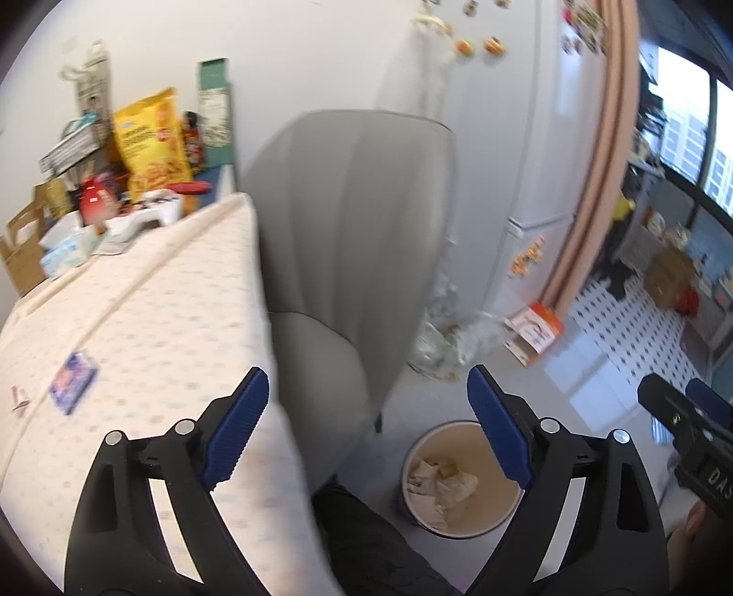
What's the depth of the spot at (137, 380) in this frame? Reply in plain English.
The z-distance from the camera to the spot at (137, 380) is 19.8 centimetres.

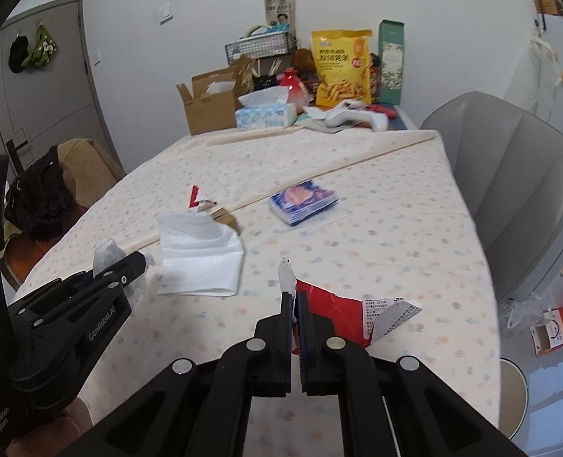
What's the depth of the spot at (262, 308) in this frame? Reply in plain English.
The z-distance from the camera to the spot at (262, 308) is 20.3 centimetres.

